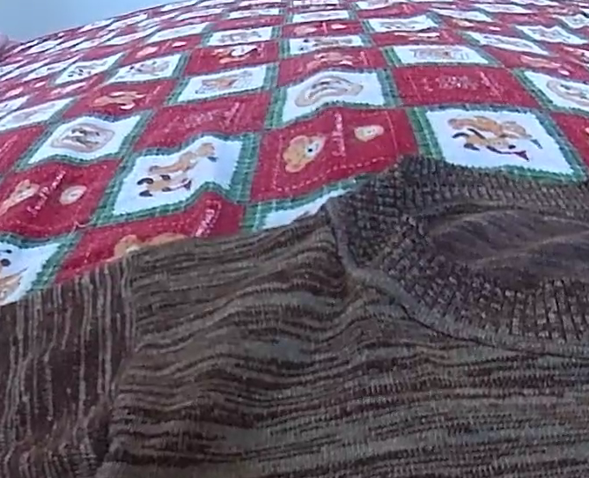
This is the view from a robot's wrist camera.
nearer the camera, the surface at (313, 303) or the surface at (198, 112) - The surface at (313, 303).
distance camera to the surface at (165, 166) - 12.9 inches.
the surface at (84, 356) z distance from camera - 6.8 inches.
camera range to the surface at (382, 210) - 8.4 inches.
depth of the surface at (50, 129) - 16.6 inches.
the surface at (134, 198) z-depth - 11.6 inches.
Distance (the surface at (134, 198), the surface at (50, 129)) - 7.2 inches.
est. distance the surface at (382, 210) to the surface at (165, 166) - 6.4 inches.
